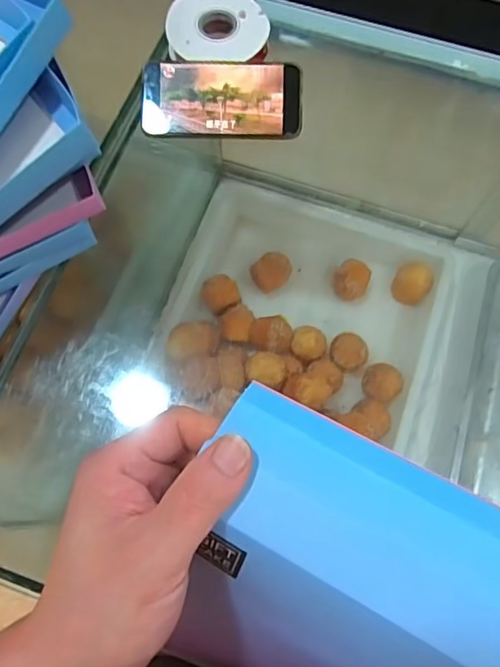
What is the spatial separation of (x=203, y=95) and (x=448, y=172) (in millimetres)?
1294

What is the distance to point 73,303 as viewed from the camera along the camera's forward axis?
749 millimetres

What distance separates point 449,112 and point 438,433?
1.193 meters

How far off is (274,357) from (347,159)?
1.256 meters

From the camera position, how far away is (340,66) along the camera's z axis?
163.5 centimetres

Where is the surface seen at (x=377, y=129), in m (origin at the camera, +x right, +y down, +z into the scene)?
(0.419, -0.668, 1.695)

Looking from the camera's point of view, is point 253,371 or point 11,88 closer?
point 11,88

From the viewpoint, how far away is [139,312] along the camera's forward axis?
80.6 cm

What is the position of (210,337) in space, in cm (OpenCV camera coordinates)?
(-5.6, 0.6, 73.4)

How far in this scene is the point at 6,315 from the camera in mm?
447

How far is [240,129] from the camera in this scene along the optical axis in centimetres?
52.3

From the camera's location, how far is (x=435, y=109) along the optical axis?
159.2cm

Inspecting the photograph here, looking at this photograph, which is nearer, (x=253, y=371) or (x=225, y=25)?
(x=225, y=25)

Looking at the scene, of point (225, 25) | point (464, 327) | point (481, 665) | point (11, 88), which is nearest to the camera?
point (481, 665)

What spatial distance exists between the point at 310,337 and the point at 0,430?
0.452 meters

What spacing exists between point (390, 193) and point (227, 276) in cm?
111.7

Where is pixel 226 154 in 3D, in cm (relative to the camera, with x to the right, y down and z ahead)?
(-7.9, -61.2, 176.3)

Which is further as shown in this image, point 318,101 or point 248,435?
point 318,101

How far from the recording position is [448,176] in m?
1.600

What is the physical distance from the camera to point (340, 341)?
768mm

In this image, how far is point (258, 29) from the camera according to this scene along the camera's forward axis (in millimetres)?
546

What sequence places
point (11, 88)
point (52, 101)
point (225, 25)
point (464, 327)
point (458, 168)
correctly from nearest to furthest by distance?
point (11, 88) → point (52, 101) → point (225, 25) → point (464, 327) → point (458, 168)

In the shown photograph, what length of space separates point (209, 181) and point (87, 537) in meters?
0.748
